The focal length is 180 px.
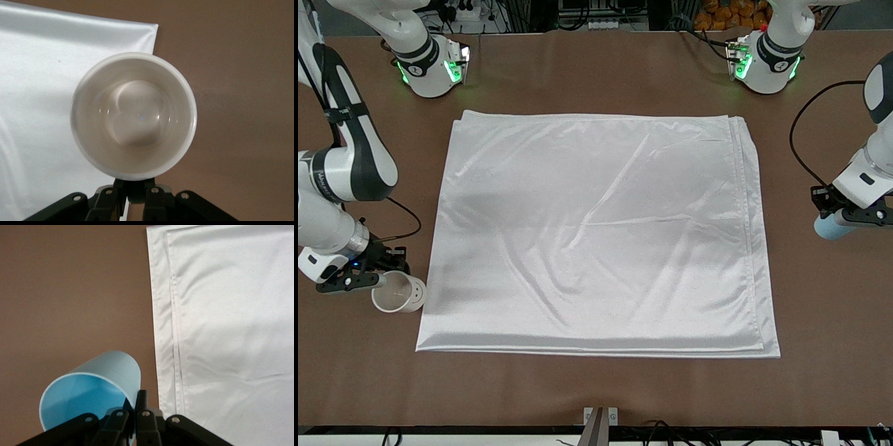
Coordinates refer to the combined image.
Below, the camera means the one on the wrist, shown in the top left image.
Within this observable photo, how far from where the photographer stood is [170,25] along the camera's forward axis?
271 mm

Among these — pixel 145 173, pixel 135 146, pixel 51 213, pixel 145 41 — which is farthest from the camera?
pixel 145 41

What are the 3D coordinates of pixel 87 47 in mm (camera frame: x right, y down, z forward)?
(-93, -99, 275)

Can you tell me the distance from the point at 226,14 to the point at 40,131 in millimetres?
345

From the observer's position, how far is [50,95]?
282 millimetres

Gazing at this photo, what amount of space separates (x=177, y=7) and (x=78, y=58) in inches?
6.75

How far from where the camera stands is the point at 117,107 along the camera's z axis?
0.205m

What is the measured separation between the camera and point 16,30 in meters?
0.275

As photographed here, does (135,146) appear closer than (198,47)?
Yes

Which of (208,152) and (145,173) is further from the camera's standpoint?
(208,152)

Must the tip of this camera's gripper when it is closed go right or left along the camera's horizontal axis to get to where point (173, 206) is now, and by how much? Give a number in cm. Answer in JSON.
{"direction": "right", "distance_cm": 2.7}

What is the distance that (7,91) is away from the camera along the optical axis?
11.12 inches

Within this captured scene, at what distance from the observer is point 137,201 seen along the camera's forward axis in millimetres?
141

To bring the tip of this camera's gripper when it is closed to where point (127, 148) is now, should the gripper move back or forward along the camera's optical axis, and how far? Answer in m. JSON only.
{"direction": "forward", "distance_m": 0.040}

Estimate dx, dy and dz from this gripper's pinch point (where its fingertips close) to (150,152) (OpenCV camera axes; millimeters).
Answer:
(14, -15, 28)

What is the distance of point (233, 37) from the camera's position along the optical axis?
269 mm

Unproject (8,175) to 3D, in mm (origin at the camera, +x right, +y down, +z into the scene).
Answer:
(-231, 106, 292)

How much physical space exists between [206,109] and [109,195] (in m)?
0.209

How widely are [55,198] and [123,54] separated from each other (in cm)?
28.0

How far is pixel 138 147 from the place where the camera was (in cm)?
20.7

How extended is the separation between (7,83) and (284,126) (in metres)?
0.443

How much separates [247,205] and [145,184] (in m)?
0.247

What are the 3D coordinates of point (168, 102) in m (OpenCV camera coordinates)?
(0.023, -0.009, 0.197)

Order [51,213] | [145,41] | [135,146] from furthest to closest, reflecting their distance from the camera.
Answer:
[145,41] → [135,146] → [51,213]

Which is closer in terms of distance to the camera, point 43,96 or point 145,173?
point 145,173

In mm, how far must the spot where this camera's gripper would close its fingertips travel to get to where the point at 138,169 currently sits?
20

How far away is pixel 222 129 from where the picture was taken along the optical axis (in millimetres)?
279
